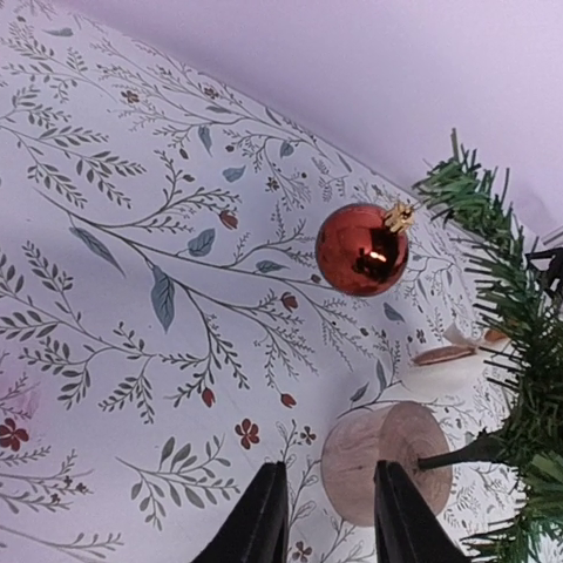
Determine if the stump at pixel (400, 433) is positioned left of the end effector. Yes or no?
Answer:
no
Determine if the end effector, advanced 3 inches along its pointing direction, would still be short of the red bauble. Yes or no?
Answer:
yes
What advance is still needed to bring the fingertips level with the stump at pixel (400, 433)? (in inches) A rough figure will do.
Answer:
That'd be 4 inches.
